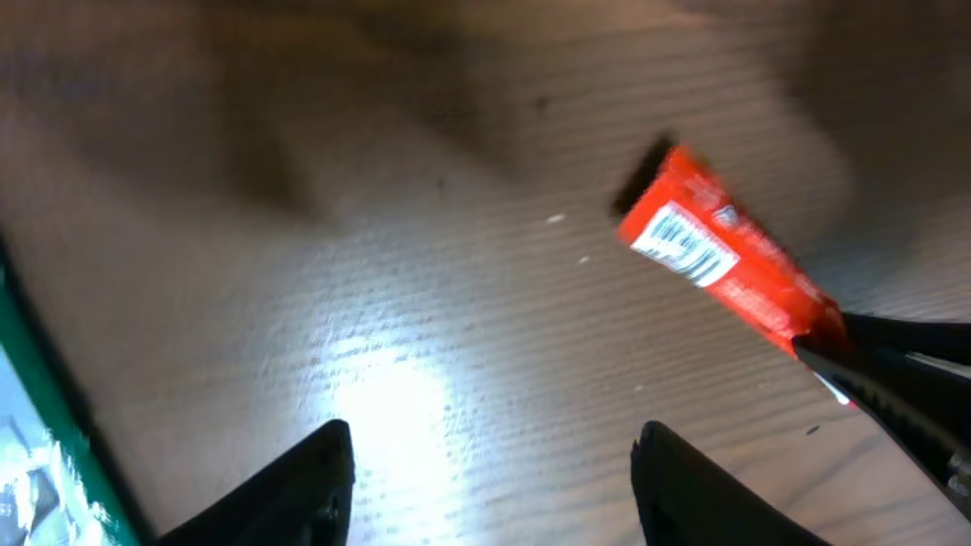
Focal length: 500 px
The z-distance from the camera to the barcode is 16 centimeters.
